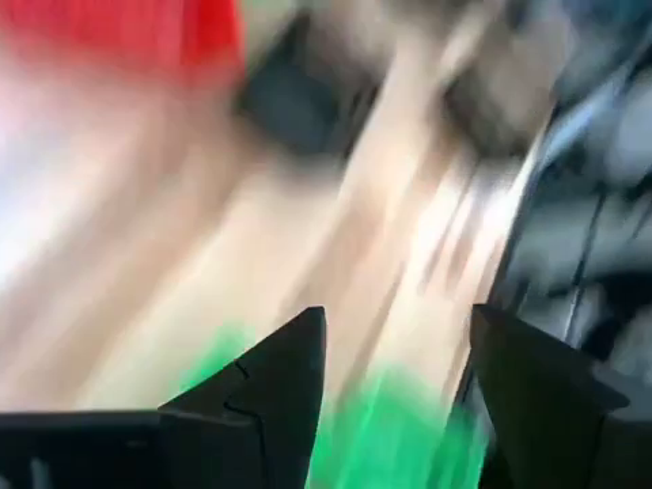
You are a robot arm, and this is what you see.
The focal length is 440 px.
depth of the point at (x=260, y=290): 37.7 centimetres
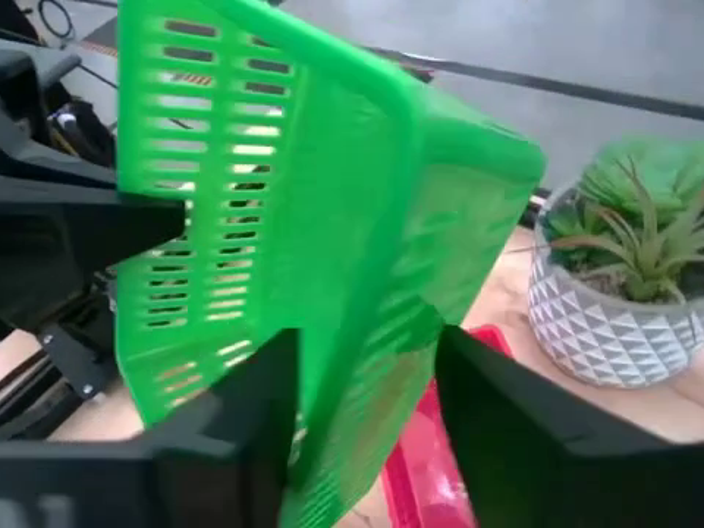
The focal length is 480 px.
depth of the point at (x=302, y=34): 8.6 centimetres
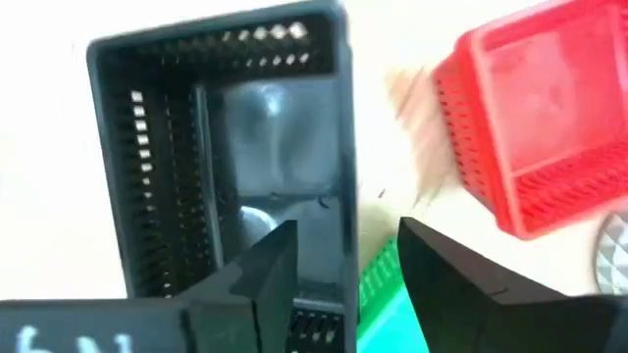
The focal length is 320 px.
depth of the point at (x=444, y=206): 23.6 centimetres
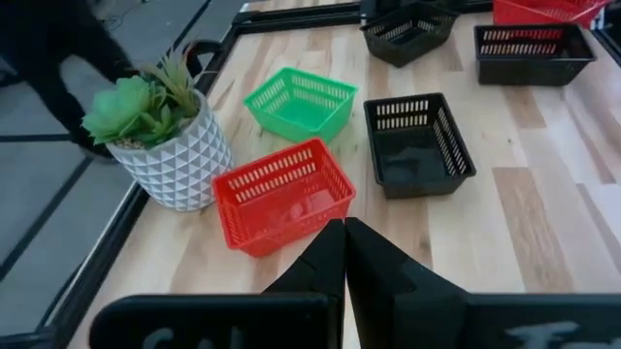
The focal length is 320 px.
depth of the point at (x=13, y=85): 284.3 centimetres
